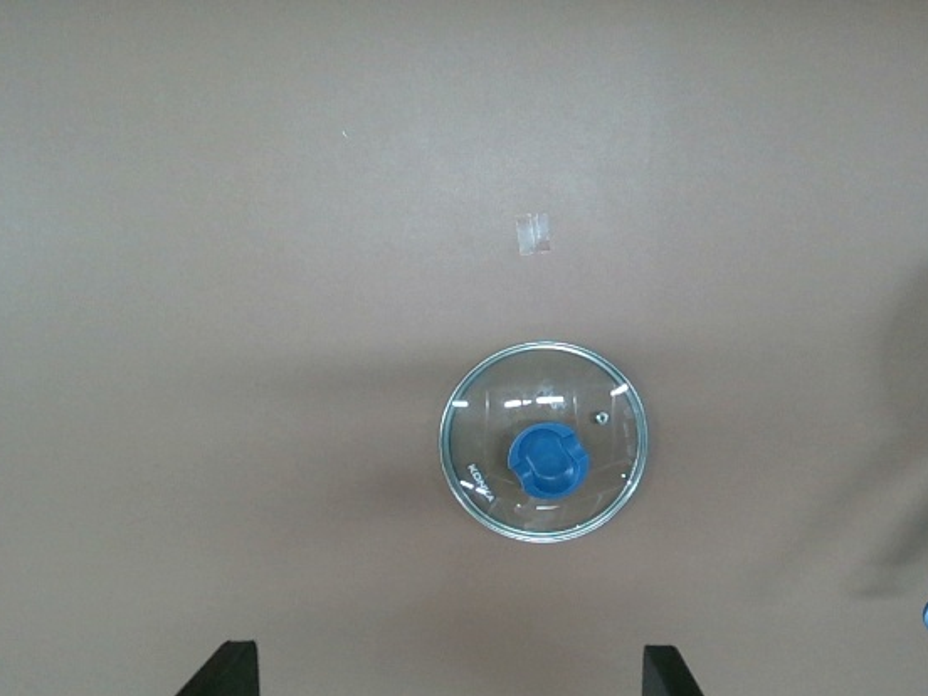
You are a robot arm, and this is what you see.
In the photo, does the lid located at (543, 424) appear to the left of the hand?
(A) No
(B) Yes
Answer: A
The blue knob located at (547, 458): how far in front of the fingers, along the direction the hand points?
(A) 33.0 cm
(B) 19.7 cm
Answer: A
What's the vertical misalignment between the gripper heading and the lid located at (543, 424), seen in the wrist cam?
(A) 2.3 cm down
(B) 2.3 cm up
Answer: B
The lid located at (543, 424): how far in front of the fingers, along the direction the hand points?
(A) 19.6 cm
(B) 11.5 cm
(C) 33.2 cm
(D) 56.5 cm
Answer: C
